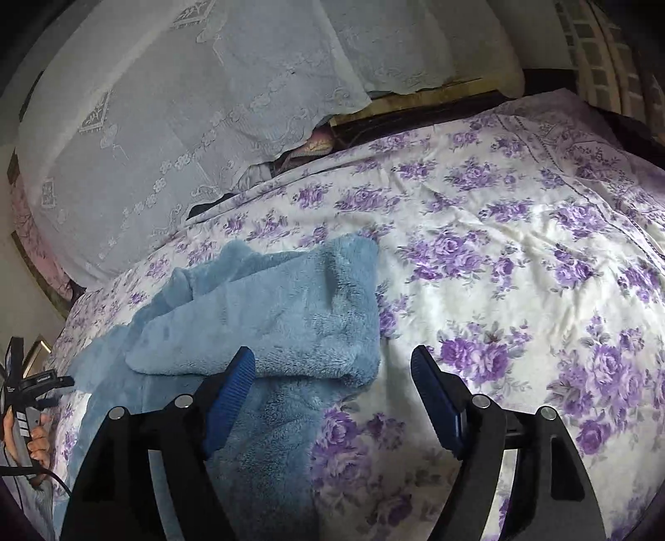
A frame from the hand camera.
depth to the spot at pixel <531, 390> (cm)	8.9
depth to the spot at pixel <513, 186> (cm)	23.0
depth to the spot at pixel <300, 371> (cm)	12.9
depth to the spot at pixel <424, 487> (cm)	8.0
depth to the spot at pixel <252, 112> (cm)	46.9
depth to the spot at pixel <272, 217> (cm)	38.9
